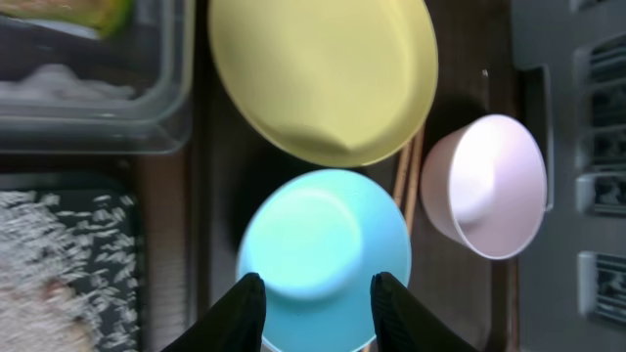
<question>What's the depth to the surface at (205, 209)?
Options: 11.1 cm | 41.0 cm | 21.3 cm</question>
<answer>21.3 cm</answer>
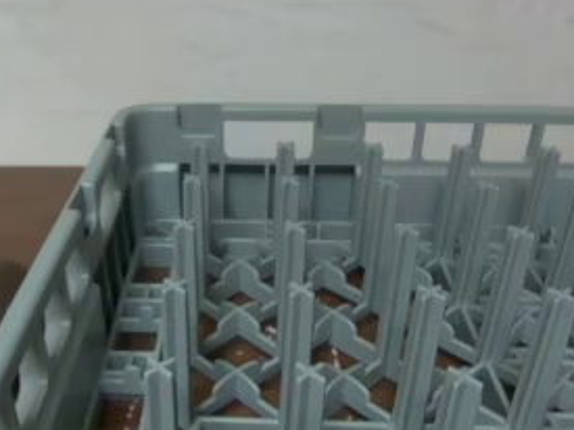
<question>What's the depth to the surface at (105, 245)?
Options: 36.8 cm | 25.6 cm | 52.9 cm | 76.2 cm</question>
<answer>36.8 cm</answer>
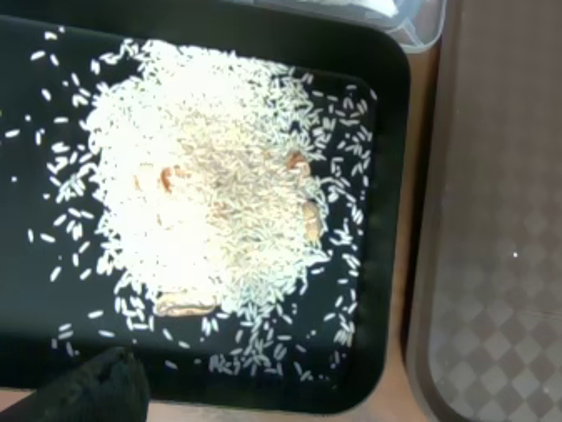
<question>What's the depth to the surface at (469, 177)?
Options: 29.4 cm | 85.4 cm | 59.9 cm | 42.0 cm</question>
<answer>29.4 cm</answer>
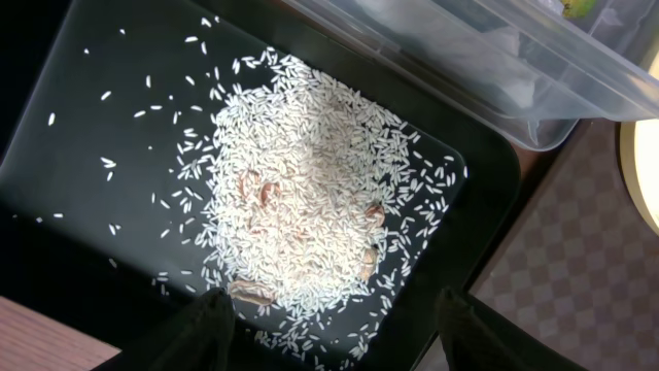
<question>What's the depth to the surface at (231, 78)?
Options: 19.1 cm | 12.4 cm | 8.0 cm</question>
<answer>19.1 cm</answer>
